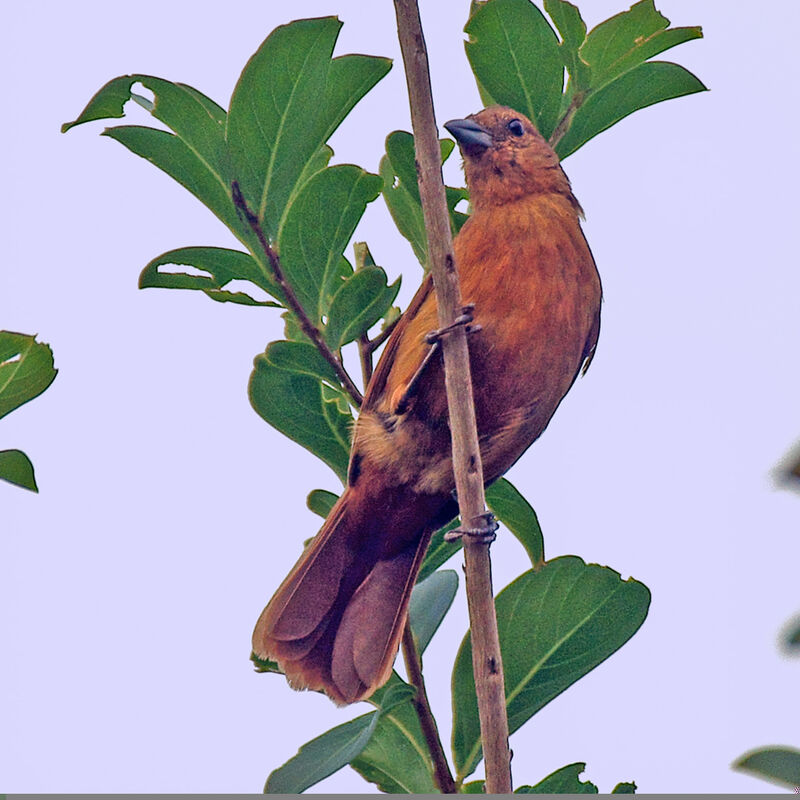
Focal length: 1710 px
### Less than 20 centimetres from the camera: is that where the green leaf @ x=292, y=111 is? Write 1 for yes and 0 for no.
0

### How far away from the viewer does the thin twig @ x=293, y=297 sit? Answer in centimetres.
~43.3 centimetres

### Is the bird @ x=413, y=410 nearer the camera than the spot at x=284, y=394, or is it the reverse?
the spot at x=284, y=394

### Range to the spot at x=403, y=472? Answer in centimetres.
~52.0 centimetres

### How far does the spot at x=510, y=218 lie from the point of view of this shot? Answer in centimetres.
~53.8 centimetres

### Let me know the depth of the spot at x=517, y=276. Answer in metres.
~0.516 metres

